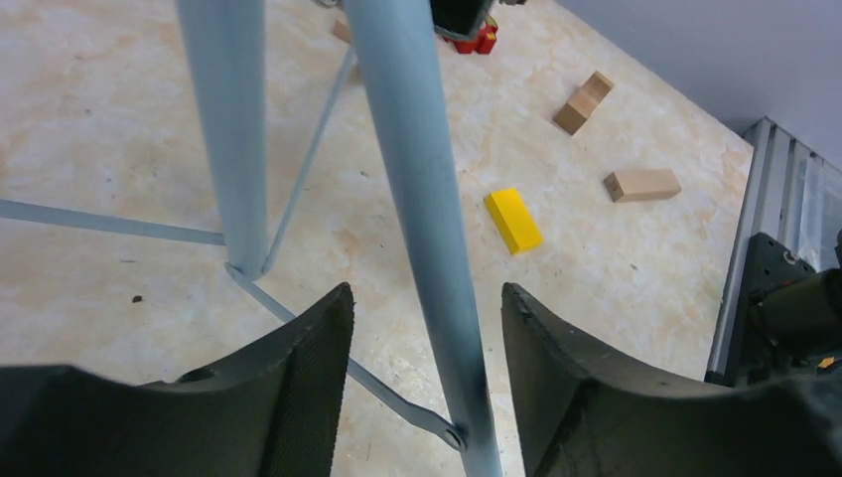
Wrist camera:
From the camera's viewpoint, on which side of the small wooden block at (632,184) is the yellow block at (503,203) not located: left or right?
Right
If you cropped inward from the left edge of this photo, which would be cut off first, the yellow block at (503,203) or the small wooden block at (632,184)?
The yellow block
